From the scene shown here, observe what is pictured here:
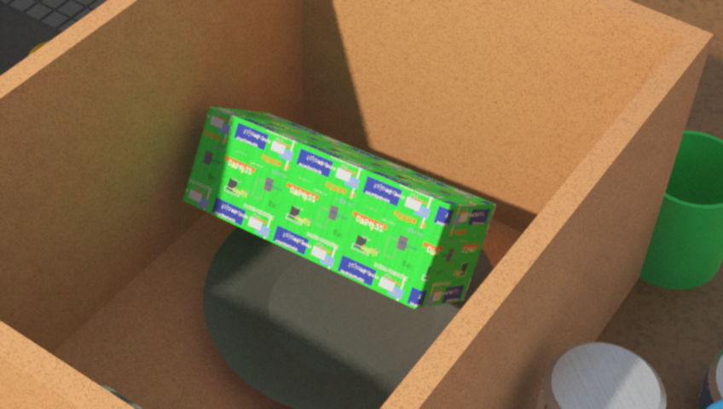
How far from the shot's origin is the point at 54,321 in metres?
0.774

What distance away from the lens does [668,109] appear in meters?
0.677

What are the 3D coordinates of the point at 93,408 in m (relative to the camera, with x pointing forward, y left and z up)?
(0.504, 0.113, -0.086)

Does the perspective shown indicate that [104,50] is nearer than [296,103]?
Yes

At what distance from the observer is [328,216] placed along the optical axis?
0.749m

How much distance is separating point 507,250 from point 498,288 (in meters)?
0.310

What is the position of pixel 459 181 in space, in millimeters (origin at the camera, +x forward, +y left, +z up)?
(881, -72, 17)

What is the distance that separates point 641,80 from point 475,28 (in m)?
0.117

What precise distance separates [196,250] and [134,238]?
2.25 inches

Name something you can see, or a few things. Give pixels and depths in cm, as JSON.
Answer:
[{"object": "box", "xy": [339, 206], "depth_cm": 74.5}]

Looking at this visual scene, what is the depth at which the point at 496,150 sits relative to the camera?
83.8 centimetres

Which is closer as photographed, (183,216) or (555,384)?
(555,384)

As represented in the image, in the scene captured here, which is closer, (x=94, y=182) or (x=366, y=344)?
(x=94, y=182)

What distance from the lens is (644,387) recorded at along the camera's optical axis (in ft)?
2.097

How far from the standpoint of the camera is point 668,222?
0.804 meters

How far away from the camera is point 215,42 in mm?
789

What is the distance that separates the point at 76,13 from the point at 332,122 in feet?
0.854

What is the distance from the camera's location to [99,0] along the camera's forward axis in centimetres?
103.5
